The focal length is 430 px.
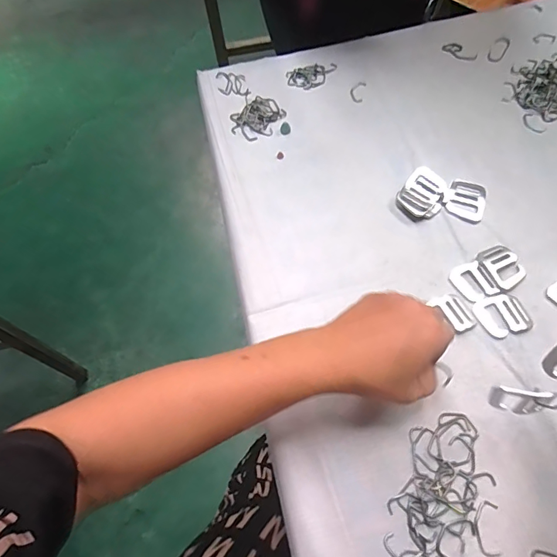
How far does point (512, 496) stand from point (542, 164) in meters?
0.361

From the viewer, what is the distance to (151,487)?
116.1cm

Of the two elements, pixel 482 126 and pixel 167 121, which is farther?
pixel 167 121

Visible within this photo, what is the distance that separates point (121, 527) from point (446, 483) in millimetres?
1035

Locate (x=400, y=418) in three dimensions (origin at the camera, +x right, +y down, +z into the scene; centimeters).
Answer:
(10.7, 12.3, 37.5)

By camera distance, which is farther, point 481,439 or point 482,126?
point 482,126

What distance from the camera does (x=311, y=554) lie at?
1.104ft

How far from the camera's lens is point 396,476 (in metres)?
0.354

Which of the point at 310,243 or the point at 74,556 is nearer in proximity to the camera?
the point at 310,243

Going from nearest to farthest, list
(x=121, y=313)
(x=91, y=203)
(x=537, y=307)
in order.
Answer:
(x=537, y=307) → (x=121, y=313) → (x=91, y=203)

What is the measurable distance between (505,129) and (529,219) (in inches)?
5.39

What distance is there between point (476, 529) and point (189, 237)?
1.296 metres

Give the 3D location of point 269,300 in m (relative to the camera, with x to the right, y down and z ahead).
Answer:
(-0.009, 0.023, 0.442)

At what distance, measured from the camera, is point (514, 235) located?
455 mm

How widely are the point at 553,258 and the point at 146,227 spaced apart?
1.345m

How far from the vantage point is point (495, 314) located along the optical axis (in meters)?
0.413

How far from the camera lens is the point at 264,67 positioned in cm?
61.9

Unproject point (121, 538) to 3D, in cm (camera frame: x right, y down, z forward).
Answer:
(-39.7, 65.6, 108.0)

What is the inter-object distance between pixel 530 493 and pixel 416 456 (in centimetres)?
9.1

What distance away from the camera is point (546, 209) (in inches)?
18.29

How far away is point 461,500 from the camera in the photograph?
343 millimetres

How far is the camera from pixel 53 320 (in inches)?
54.29

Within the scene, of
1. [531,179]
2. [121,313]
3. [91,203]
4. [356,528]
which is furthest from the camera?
[91,203]
